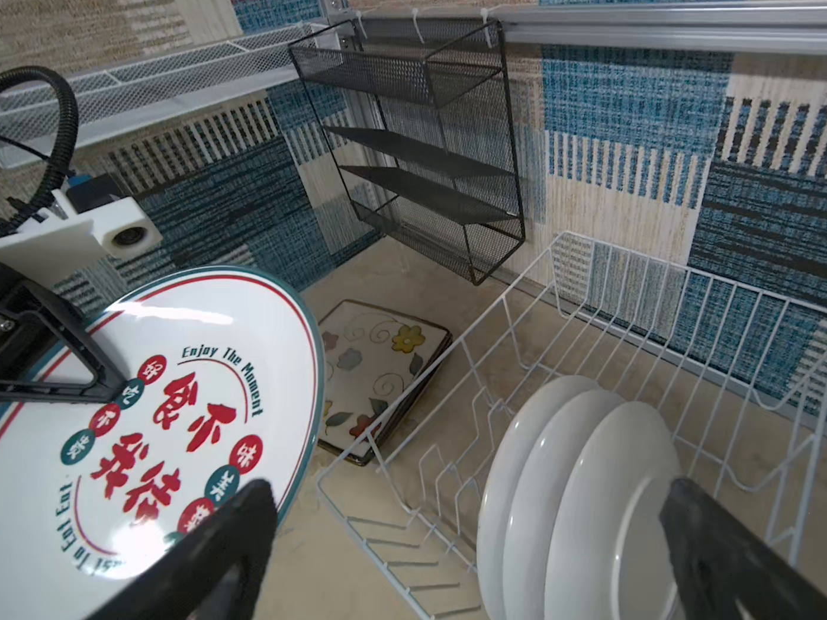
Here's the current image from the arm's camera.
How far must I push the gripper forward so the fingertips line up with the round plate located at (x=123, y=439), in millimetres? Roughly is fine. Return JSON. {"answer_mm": 103}
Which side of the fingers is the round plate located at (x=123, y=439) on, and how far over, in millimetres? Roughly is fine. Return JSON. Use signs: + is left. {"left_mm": 201}
